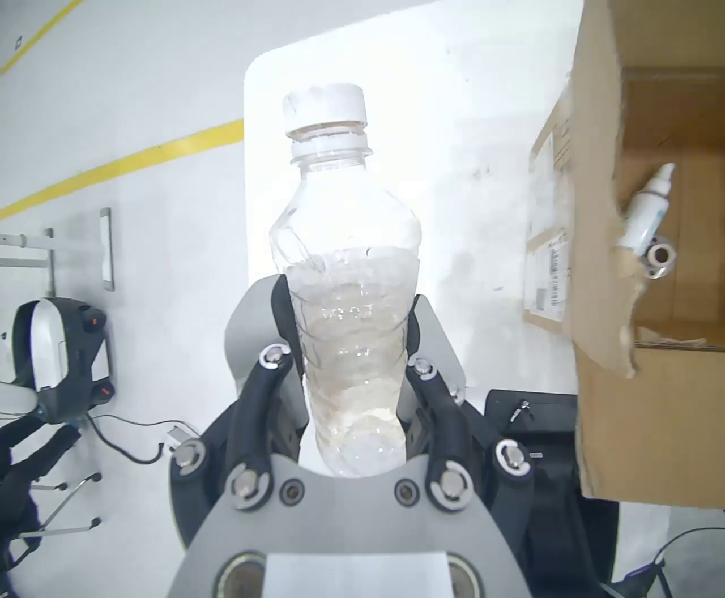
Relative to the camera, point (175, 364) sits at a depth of 55 inches.
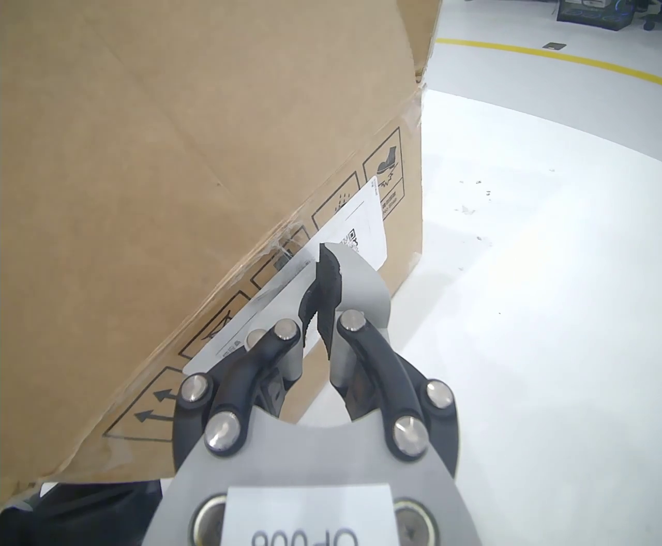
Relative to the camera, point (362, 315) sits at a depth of 3 inches.
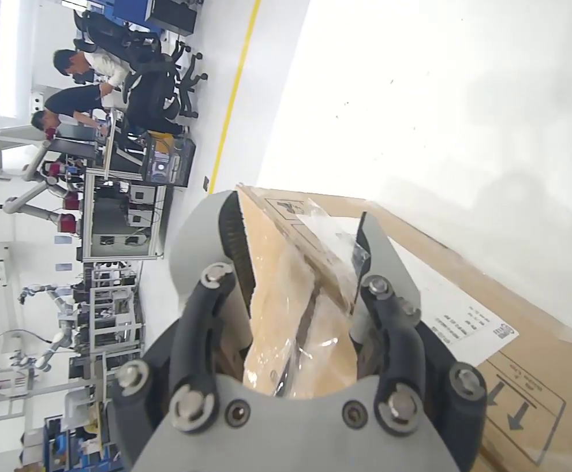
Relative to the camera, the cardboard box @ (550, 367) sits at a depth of 5 inches.
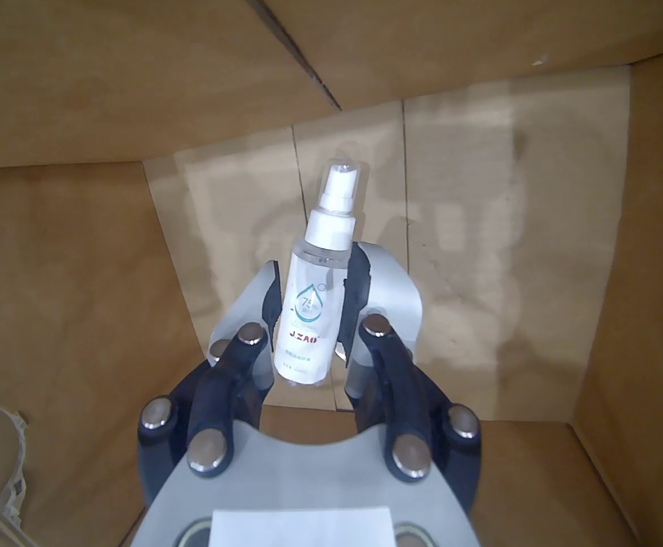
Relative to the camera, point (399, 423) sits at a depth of 3 inches.
